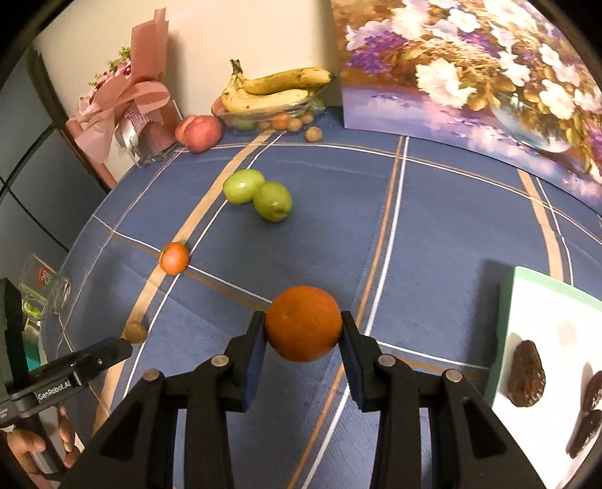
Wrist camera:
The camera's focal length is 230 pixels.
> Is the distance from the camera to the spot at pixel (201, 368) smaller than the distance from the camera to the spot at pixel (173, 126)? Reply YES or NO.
YES
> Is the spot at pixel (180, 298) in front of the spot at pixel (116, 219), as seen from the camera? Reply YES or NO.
YES
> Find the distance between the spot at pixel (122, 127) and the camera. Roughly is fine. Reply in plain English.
I'd estimate 30 cm.
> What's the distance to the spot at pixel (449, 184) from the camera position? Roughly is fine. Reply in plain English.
22 cm or so.
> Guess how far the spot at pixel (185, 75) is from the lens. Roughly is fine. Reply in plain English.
The spot at pixel (185, 75) sits about 39 cm away.
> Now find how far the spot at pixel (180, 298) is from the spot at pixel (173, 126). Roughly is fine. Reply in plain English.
It comes to 43 cm.
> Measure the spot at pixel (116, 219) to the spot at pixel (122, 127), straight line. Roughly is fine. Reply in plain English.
19 cm or so.
